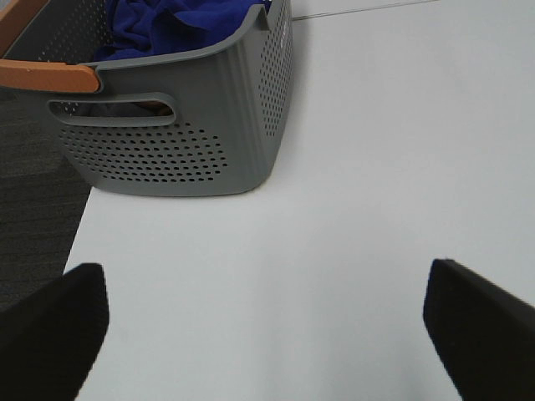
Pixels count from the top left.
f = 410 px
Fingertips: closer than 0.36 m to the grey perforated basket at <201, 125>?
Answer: Yes
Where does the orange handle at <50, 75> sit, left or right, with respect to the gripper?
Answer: Looks like left.
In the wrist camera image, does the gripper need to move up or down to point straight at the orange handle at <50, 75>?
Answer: Camera frame says up.
